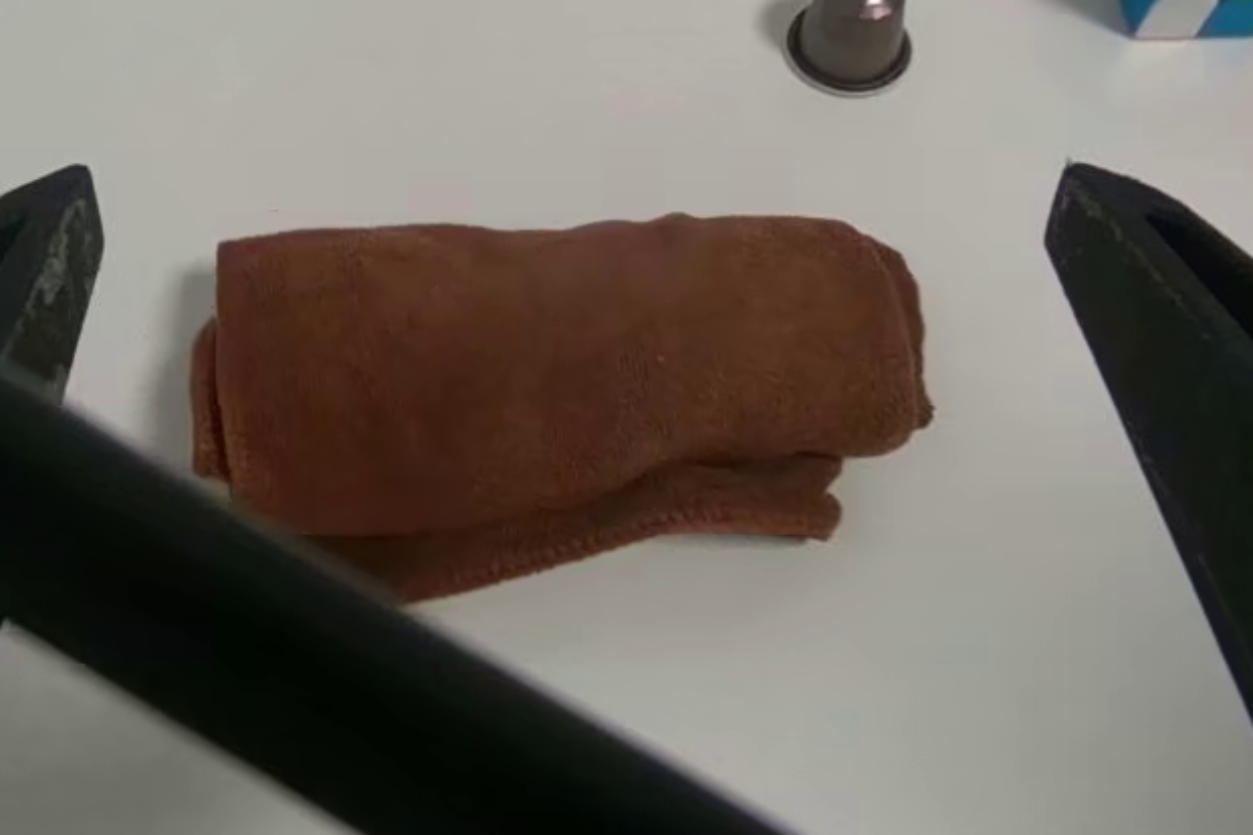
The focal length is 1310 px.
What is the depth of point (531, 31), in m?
0.39
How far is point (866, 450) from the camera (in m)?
0.29
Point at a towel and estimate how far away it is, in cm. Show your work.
Position in the image: (551, 382)
Opposite edges: (192, 422), (927, 392)
Size in pixels = sqrt((927 - 192)**2 + (422 - 392)**2) = 736 px
True size ~ 16.4 cm
Distance = focal length * true size / size in pixels = 1310 * 16.4 / 736 = 29.2 cm
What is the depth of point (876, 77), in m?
0.37
